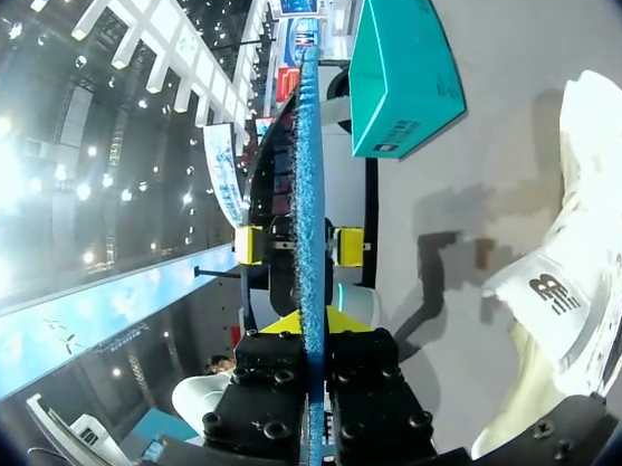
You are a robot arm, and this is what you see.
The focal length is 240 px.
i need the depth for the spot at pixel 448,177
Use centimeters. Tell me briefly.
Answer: Approximately 37.1cm.
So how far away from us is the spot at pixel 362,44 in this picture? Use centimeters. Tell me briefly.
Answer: Approximately 46.4cm.
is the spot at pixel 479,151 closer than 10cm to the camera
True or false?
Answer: false
